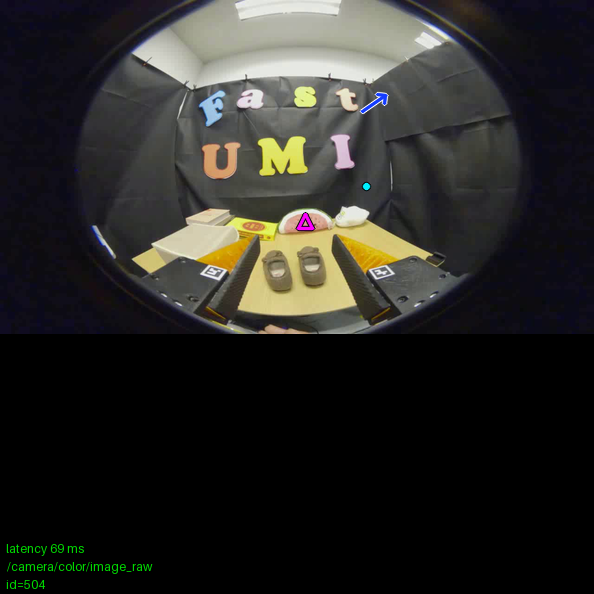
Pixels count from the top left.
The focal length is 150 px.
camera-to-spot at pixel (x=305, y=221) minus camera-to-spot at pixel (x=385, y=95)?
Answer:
Approximately -10.7in
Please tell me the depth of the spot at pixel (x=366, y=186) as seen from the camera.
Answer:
Approximately 44.9in
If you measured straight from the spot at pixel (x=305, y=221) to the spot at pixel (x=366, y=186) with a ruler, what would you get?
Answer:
Approximately 25.9in
